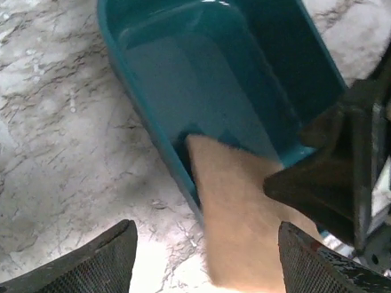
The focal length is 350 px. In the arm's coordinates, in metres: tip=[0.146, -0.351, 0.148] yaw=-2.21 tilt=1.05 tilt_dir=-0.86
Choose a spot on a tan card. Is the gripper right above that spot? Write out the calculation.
Tan card: pixel (237, 221)
Where the gripper would land: (141, 230)
Offset right in the image ≈ 0.052 m
Offset up in the image ≈ 0.005 m
Image right, in the arm's axes = (cos(yaw), sin(yaw)) = (cos(-2.21), sin(-2.21)) = (-0.597, -0.803)
Image up, in the arm's axes = (-sin(yaw), cos(yaw)) = (0.803, -0.597)
Move = offset right × image right + offset up × image up = 0.052 × (-0.597, -0.803) + 0.005 × (0.803, -0.597) = (-0.027, -0.045) m
Target = tip + move = (0.146, -0.351) + (-0.027, -0.045) = (0.119, -0.396) m
Length of the move = √((-0.027)² + (-0.045)²) = 0.052 m
Lined up (within 0.02 m)? 0.052 ≥ 0.02, so no
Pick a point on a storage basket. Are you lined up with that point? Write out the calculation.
Storage basket: pixel (194, 78)
Where the gripper would land: (141, 230)
Offset right in the image ≈ 0.044 m
Offset up in the image ≈ 0.135 m
Image right, in the arm's axes = (cos(yaw), sin(yaw)) = (cos(-2.21), sin(-2.21)) = (-0.597, -0.803)
Image up, in the arm's axes = (-sin(yaw), cos(yaw)) = (0.803, -0.597)
Move = offset right × image right + offset up × image up = 0.044 × (-0.597, -0.803) + 0.135 × (0.803, -0.597) = (0.082, -0.116) m
Target = tip + move = (0.146, -0.351) + (0.082, -0.116) = (0.228, -0.467) m
Length of the move = √(0.082² + (-0.116)²) = 0.142 m
Lined up (within 0.02 m)? 0.142 ≥ 0.02, so no
